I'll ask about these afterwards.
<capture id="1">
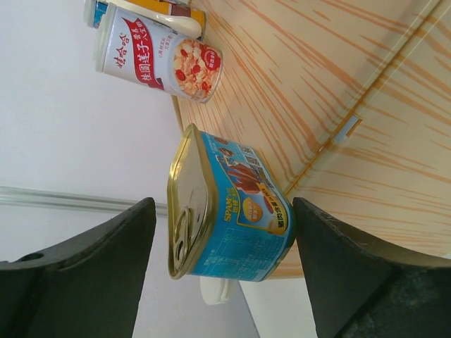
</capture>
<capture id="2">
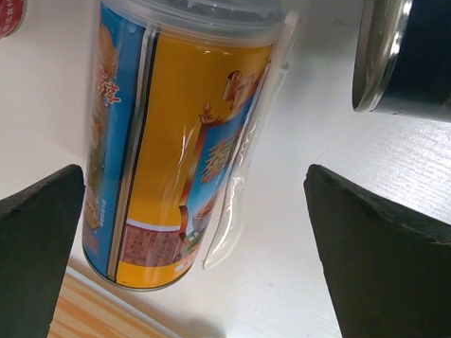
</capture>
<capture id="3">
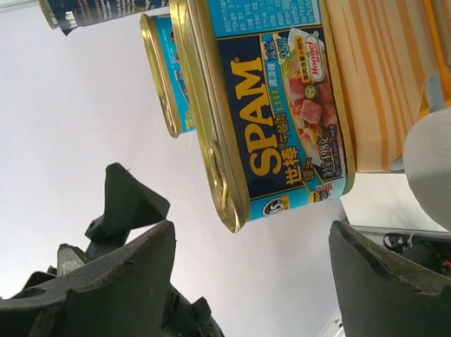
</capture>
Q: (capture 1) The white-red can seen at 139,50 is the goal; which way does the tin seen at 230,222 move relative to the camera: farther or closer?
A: farther
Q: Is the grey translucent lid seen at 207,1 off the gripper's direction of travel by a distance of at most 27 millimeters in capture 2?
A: no
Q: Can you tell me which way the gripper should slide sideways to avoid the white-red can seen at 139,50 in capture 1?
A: right
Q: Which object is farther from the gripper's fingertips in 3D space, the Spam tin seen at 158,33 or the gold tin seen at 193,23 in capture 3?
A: the Spam tin
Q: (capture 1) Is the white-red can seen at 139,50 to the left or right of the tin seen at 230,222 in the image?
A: left
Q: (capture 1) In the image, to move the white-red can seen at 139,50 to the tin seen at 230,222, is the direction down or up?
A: down
